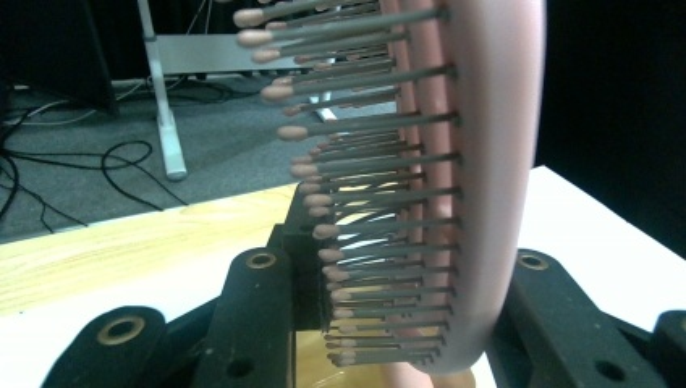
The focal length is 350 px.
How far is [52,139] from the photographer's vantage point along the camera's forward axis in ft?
4.546

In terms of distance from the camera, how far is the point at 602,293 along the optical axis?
1.107 feet

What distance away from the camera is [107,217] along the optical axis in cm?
114.2

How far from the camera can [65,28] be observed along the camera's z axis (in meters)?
1.199

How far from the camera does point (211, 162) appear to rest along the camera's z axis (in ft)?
4.655

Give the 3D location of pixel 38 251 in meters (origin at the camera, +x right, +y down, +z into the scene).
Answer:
(-0.271, 0.051, 0.310)

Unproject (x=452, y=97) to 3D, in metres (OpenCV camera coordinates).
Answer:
(0.016, -0.014, 0.050)

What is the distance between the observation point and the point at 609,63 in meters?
0.785

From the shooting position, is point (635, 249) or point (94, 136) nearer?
point (635, 249)

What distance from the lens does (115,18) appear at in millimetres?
1426

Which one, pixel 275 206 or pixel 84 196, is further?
pixel 84 196

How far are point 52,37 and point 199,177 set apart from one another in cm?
70.3

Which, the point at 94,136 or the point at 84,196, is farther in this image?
the point at 94,136

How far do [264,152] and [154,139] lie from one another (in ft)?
1.523

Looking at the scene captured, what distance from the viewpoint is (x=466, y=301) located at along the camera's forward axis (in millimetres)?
66

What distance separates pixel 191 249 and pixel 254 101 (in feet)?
5.424

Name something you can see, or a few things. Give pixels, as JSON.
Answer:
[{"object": "bristles", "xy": [356, 201]}]

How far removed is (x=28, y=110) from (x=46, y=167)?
0.448 metres
